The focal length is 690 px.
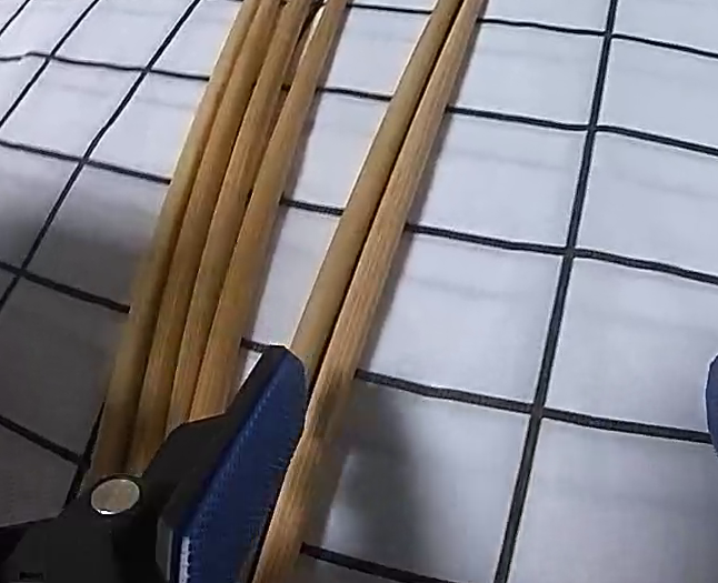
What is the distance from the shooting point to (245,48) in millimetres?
203

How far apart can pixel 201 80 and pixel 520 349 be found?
129 millimetres

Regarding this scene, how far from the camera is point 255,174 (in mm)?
178

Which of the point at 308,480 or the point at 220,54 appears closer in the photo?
the point at 308,480

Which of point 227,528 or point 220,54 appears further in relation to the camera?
point 220,54

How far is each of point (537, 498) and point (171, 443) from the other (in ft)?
0.232

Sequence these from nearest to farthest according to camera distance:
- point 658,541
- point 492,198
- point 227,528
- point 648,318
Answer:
point 227,528 → point 658,541 → point 648,318 → point 492,198

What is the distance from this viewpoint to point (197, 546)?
0.079 metres

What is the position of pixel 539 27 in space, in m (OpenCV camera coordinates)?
(0.053, -0.079, 0.189)

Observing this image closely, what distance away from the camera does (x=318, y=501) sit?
135 millimetres

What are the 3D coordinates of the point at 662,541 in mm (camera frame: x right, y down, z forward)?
(56, 50, 116)

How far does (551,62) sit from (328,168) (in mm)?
71

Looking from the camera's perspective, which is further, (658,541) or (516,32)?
(516,32)

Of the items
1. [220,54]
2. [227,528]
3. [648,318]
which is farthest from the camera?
[220,54]

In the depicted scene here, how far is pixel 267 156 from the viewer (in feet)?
0.581

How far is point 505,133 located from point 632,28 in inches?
2.34

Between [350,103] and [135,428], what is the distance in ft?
0.339

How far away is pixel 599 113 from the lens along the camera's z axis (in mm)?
169

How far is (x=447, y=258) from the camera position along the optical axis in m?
0.157

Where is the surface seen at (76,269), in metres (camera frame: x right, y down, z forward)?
(-0.077, -0.004, 0.175)

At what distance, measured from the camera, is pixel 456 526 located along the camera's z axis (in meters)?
0.127

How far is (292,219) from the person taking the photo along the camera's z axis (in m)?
0.169

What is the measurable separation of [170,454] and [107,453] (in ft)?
0.202
